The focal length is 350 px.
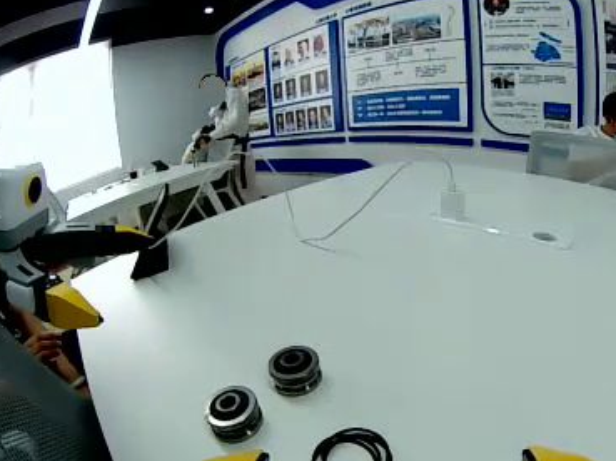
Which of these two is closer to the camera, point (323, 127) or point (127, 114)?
point (323, 127)

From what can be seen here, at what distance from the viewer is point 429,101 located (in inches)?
93.18

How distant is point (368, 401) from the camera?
0.23 metres

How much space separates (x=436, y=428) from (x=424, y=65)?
260.2cm

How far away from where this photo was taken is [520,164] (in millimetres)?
1993

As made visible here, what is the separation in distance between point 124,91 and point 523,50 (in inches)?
163.31

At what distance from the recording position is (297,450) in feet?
0.67

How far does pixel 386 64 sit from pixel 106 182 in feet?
10.85

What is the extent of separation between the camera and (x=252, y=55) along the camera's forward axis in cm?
375.0

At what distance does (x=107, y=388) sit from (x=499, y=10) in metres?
2.54

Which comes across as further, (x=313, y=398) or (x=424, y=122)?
(x=424, y=122)

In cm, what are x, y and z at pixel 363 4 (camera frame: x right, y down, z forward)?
(31.8, -190.5, 249.5)

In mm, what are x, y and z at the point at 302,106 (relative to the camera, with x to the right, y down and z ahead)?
(-99, -1243, 3400)

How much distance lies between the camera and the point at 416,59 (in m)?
2.33

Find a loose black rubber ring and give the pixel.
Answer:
[353,460]

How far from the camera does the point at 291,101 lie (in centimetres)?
350.1

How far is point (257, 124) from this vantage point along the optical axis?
402.9 cm

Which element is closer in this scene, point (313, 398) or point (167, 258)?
point (313, 398)
